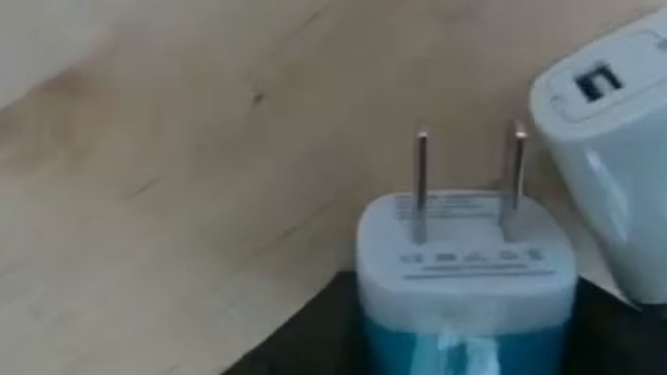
**Question:** Given 200 mm, is the blue charger at <466, 347> nearer the camera than that? Yes or no?
**Answer:** Yes.

**Question:** how far is it point <371, 281> to the blue charger at <466, 347>
In mm, please. No need to be exact.
**Answer:** About 15 mm.

**Question:** Does point <439, 237> sit beyond the 50 mm mark from the camera? Yes or no?
**Answer:** Yes.

**Question:** Compute the depth of point <348, 27> in camera coordinates. In mm, please. No need to be exact.
**Answer:** About 90 mm.

**Question:** How much more remote from the camera is point <491, 214> than point <606, 175> in mm? No need to be exact.
**Answer:** About 21 mm.

